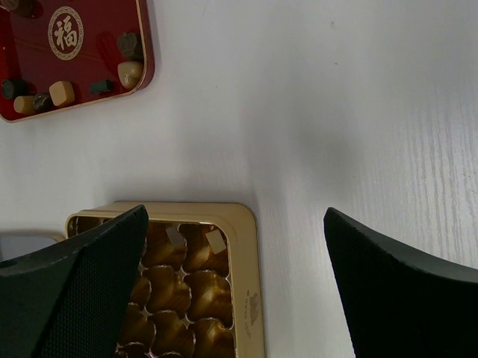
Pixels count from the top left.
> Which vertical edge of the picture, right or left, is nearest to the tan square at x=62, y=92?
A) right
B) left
B
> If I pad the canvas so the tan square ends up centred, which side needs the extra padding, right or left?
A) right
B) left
B
